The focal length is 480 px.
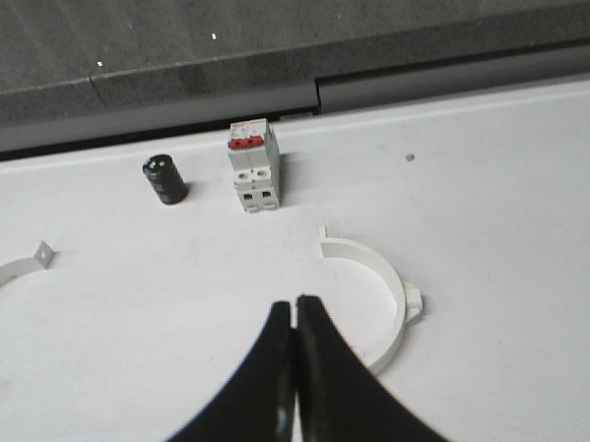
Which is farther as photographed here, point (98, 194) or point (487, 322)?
point (98, 194)

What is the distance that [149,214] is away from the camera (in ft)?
1.61

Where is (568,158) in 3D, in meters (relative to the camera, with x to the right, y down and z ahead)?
(0.246, -0.056, 0.440)

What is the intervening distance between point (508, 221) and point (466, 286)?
7.5 cm

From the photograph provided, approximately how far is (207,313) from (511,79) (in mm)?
400

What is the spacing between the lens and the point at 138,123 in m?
0.56

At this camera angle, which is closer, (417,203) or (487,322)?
(487,322)

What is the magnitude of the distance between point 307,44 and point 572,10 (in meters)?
0.24

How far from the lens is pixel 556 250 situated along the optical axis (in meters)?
0.38

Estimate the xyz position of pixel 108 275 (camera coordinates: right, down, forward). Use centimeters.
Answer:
(-17.0, 4.9, 44.7)

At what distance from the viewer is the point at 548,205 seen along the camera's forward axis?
1.351 feet

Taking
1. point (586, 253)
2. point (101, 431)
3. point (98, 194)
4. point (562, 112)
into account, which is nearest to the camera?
point (101, 431)

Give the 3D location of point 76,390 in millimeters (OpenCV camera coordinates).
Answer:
(-167, 129, 378)

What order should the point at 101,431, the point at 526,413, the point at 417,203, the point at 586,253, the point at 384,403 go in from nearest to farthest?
the point at 384,403 → the point at 526,413 → the point at 101,431 → the point at 586,253 → the point at 417,203

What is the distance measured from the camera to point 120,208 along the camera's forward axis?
50.2 cm

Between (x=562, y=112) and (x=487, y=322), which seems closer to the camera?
(x=487, y=322)

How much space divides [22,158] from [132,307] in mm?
297

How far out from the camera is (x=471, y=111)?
0.50m

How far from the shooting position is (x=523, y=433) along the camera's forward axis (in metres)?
0.30

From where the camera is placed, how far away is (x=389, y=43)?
463 mm

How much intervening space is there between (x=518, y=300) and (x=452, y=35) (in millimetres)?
252

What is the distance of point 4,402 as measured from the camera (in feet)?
1.25

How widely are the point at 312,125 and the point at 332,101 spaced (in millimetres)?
38
